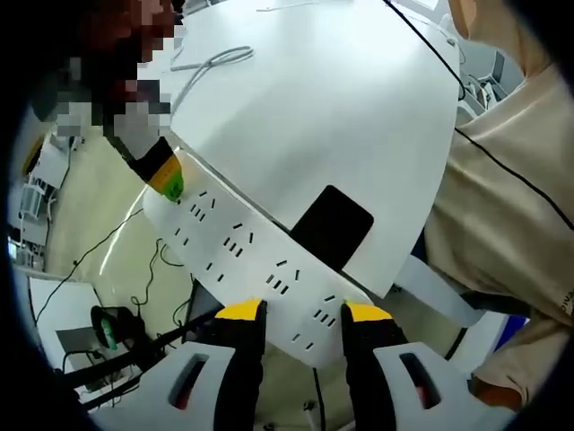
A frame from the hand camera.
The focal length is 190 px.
Q: what is distance of pixel 345,275 to the camera
I need it in millimetres. A rough figure will do. Number only.
A: 140
Q: what is distance of the bench at 358,99 to the camera
I need it in millimetres. A rough figure will do. Number only.
A: 183
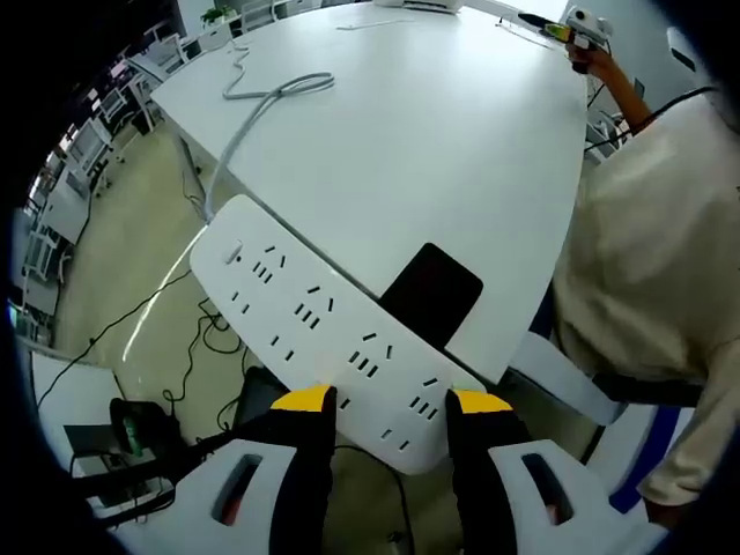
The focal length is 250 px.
Q: what is distance of the flat black rectangular bracket at 430,295 to the camera
I need it in millimetres. A rough figure will do. Number only.
A: 150
Q: what is distance of the long white plastic power strip at 324,330 to the camera
I need it in millimetres. A rough figure will do. Number only.
A: 128
